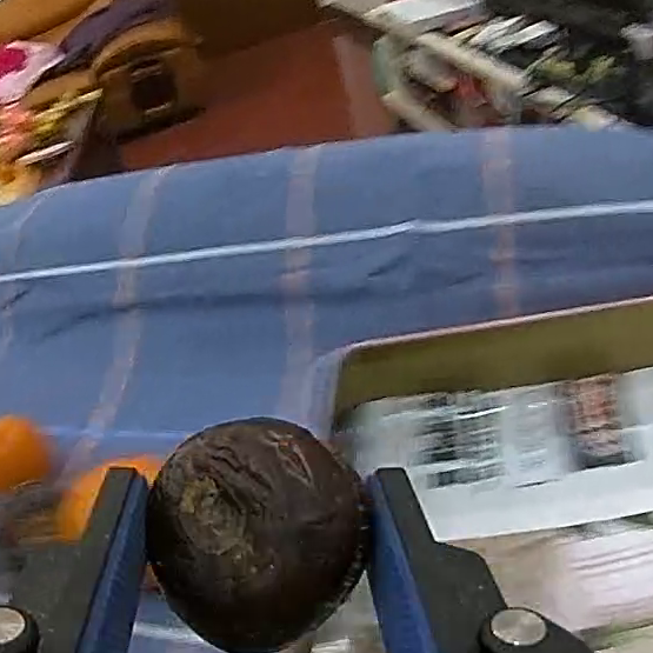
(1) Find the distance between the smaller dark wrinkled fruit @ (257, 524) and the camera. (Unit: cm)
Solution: 10.5
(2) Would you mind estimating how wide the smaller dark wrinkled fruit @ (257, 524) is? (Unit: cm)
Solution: 3.6
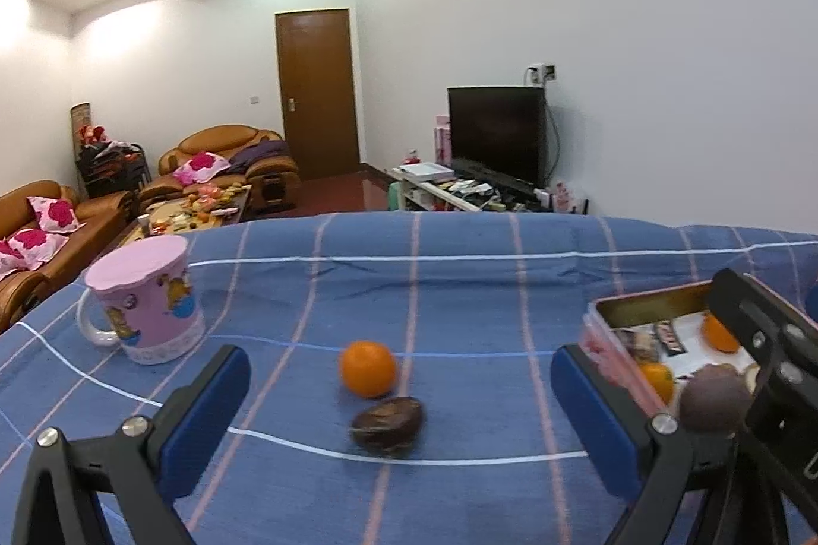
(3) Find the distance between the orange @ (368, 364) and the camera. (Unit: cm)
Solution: 21.6
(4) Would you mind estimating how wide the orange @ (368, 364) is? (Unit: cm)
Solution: 3.5
